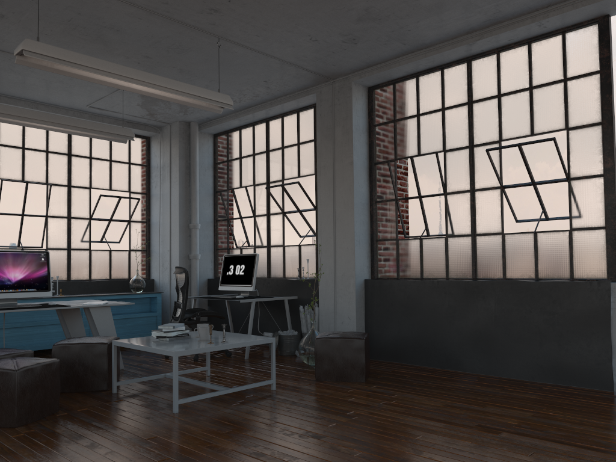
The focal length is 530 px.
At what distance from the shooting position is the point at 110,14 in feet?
15.2

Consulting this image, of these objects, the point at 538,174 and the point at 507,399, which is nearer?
the point at 507,399

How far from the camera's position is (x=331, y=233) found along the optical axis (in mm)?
6273

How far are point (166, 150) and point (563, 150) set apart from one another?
2830 centimetres

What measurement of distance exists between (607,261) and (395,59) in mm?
2916

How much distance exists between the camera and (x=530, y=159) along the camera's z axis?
4.80 meters

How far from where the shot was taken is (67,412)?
393 centimetres

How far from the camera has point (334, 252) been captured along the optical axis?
6222 mm

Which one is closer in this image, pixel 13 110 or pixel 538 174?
pixel 538 174

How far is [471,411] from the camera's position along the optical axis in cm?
381

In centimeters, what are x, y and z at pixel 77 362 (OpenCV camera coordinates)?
(-197, 100, 457)

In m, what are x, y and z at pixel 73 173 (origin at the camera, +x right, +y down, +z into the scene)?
(-3.37, -1.04, 7.66)

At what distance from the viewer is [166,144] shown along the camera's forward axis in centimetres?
818

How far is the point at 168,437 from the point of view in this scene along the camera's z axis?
3.32 metres

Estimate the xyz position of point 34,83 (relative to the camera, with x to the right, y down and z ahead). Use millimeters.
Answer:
(-3227, -1918, 6293)

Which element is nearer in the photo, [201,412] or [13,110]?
[201,412]

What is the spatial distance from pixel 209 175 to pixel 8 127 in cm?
278

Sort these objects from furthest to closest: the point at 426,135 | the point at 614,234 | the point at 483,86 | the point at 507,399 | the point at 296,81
the point at 296,81
the point at 426,135
the point at 483,86
the point at 614,234
the point at 507,399

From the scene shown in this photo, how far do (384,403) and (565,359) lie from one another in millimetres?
1724

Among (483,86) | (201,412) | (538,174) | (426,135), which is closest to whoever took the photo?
(201,412)

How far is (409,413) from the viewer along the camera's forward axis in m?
3.78

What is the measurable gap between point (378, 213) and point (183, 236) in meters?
3.20

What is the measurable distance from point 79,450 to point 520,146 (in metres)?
4.18
